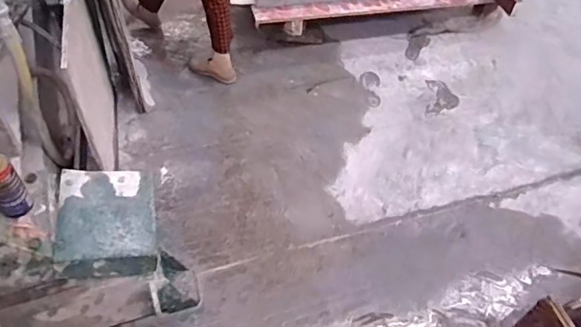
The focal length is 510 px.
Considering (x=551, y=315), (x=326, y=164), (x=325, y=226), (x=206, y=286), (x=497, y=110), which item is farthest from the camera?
(x=497, y=110)

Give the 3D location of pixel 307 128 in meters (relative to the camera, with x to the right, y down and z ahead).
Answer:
(0.064, -0.127, 1.850)

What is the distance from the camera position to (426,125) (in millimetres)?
1903

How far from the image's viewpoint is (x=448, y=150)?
5.989ft

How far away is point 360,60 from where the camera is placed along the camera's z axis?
2101mm

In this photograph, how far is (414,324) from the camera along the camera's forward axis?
4.637 ft

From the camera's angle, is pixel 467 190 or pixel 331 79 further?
pixel 331 79

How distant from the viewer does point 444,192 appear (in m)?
1.71

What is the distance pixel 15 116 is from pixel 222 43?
2.590 feet

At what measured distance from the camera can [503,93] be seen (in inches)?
80.19

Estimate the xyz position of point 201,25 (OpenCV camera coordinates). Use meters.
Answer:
(-0.370, -0.576, 2.100)

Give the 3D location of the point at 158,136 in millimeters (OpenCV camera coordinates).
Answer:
(-460, -94, 1772)

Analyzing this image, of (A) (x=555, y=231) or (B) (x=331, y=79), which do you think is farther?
(B) (x=331, y=79)

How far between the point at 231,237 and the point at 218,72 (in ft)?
2.29

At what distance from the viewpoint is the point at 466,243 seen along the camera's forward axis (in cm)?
159.9

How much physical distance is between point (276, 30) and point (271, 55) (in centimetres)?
21.5

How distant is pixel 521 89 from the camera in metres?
2.04

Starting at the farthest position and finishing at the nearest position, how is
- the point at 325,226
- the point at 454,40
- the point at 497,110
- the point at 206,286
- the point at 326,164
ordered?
the point at 454,40 > the point at 497,110 > the point at 326,164 > the point at 325,226 > the point at 206,286

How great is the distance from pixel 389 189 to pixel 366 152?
0.17 metres

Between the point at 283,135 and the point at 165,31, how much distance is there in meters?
0.73

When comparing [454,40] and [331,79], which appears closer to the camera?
[331,79]

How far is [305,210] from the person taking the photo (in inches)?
63.99

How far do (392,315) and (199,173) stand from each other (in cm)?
76.1
